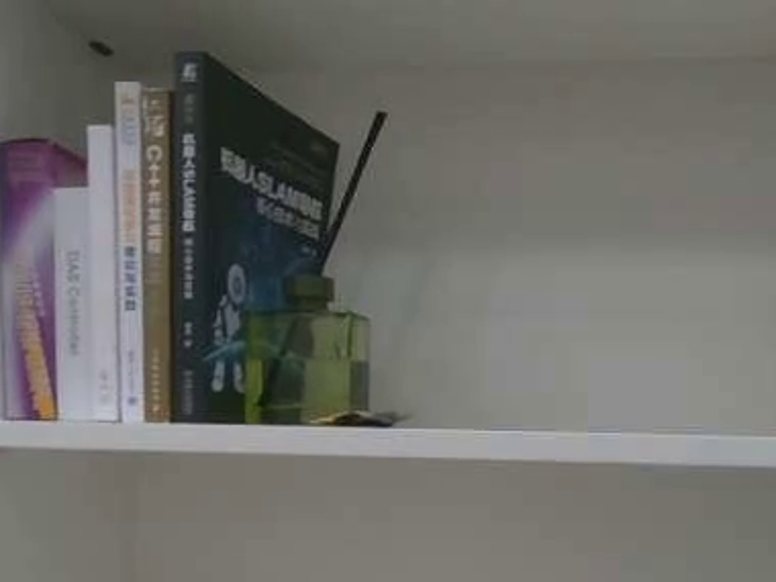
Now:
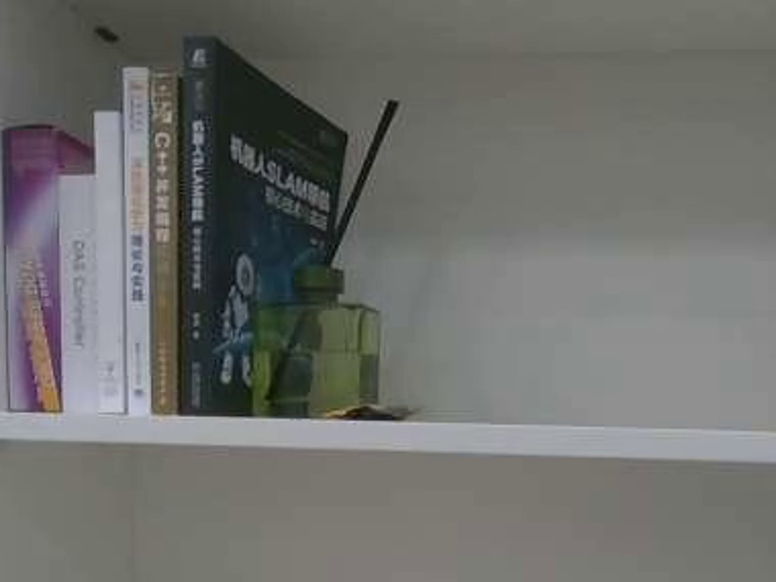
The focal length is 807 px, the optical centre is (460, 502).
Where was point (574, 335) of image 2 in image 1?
[563, 341]
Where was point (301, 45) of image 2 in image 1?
[292, 57]
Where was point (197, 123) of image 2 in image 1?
[187, 136]
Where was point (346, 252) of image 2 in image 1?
[336, 260]
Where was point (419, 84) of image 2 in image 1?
[409, 94]
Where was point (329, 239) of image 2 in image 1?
[321, 248]
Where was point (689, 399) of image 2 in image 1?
[677, 403]
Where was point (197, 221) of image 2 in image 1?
[188, 232]
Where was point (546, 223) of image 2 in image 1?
[534, 230]
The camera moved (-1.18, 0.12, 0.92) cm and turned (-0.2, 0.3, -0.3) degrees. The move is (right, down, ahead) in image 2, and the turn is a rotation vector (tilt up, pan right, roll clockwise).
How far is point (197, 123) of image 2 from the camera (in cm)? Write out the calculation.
Match in image 1: (187, 136)
Lens distortion: small
Corrected for the turn = (187, 136) rotated by (0.2, -0.3, 0.3) degrees = (184, 130)
Shift in x = 184 - 197 = -13 px
Pixels from centre = 184 - 460 = -276 px
Depth = (focal length * move right - pixels from centre * move ahead) / shift = (807 * (-1.18) - (-276) * 0.92) / (-13) = (-952.26 - (-253.92)) / (-13) = -698.34 / (-13) = 53.7 cm
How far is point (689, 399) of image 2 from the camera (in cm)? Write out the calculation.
Match in image 1: (677, 403)
Lens distortion: small
Corrected for the turn = (677, 403) rotated by (0.2, -0.3, 0.3) degrees = (673, 401)
Shift in x = 673 - 689 = -16 px
Pixels from centre = 673 - 460 = 213 px
Depth = (focal length * move right - pixels from centre * move ahead) / shift = (807 * (-1.18) - 213 * 0.92) / (-16) = (-952.26 - 195.96) / (-16) = -1148.22 / (-16) = 71.8 cm
